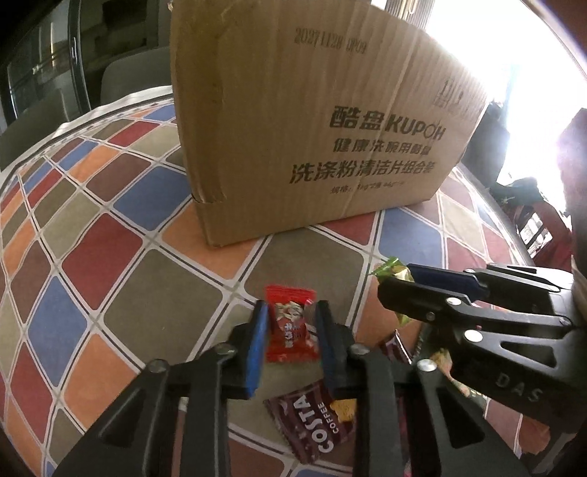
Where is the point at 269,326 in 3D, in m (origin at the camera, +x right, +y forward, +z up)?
(-0.011, 0.112, -0.040)

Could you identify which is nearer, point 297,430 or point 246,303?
point 297,430

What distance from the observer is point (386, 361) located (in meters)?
0.07

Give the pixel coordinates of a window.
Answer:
(514, 44)

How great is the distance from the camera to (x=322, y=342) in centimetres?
9.3

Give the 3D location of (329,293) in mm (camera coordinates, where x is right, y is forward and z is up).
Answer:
(25, 143, -29)

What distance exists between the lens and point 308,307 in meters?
0.12

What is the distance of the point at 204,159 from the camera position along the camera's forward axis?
3.41 inches

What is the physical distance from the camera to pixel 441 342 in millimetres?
117

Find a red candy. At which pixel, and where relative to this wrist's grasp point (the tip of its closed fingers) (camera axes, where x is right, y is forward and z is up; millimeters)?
(292, 324), offset (1, -16, -5)

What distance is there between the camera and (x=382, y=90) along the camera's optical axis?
8.3 cm

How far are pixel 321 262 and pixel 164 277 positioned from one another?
108mm

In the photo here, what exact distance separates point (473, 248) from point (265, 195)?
232 mm

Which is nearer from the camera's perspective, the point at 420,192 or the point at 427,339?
the point at 427,339

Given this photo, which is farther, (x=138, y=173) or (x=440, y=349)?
(x=138, y=173)

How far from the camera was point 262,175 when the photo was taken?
108mm

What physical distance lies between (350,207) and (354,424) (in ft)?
0.48

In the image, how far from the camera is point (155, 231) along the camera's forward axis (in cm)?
15.0

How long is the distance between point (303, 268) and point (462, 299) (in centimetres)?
10.1
